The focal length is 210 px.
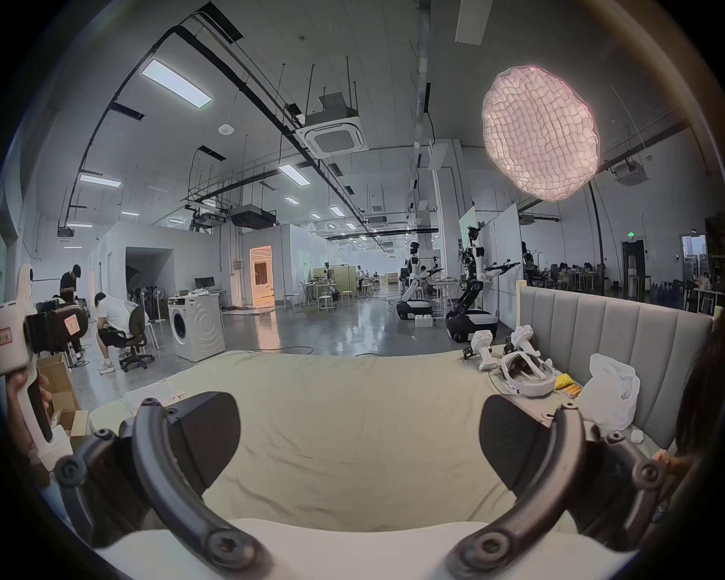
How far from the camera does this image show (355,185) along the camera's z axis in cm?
784.7

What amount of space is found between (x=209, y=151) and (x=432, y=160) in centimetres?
648.5

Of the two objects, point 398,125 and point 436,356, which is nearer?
point 436,356

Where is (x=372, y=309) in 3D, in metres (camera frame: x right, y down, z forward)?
(0.261, 0.519, 5.931)

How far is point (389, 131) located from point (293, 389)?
666.2 cm

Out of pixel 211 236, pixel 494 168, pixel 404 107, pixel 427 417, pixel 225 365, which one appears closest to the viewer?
pixel 427 417

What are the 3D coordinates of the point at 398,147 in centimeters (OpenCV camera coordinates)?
(113.4, -458.3, 582.2)

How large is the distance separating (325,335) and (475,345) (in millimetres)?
2965

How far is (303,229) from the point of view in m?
7.77

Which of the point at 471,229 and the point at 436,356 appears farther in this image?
the point at 471,229

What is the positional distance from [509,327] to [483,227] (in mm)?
2033

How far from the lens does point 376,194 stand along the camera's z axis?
792.7 cm

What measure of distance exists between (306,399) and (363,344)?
2.29 m

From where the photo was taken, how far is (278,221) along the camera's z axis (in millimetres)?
7582

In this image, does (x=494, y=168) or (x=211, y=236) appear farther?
(x=211, y=236)

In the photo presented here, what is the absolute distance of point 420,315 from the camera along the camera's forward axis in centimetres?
400.7

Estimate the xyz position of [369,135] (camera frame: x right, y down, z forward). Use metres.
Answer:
(0.211, -4.581, 5.275)

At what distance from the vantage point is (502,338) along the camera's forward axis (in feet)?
8.01

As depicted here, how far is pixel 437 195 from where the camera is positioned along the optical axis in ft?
19.21

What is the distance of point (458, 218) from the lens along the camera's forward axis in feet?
18.44

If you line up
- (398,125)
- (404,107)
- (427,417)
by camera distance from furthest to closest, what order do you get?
1. (398,125)
2. (404,107)
3. (427,417)

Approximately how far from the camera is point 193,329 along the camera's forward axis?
2.13m

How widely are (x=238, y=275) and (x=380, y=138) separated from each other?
682.2 cm
